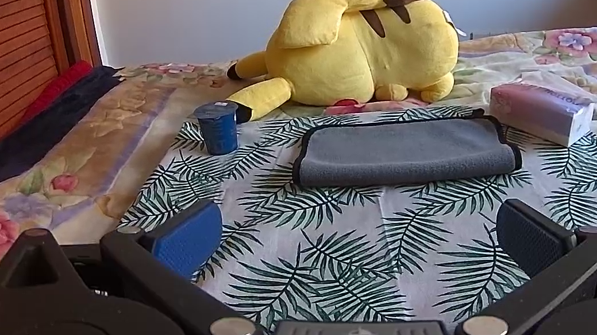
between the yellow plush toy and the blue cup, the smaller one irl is the blue cup.
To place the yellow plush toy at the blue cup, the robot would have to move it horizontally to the left in the image.
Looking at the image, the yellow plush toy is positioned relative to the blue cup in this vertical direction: up.
